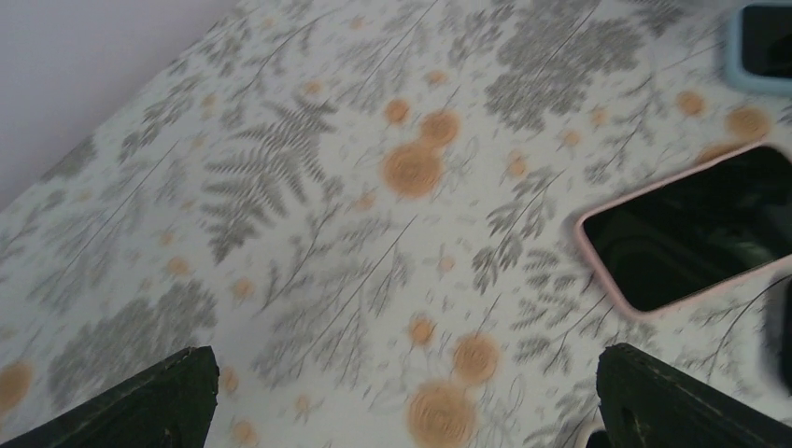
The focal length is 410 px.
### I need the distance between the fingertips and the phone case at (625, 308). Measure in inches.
8.0

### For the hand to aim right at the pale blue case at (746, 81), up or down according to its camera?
up

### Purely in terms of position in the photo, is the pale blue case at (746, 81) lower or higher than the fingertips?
higher

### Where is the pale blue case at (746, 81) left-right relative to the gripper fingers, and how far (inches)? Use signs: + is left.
-9.7

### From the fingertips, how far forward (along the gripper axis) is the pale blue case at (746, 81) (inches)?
9.3

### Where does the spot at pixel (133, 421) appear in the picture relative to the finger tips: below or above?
below

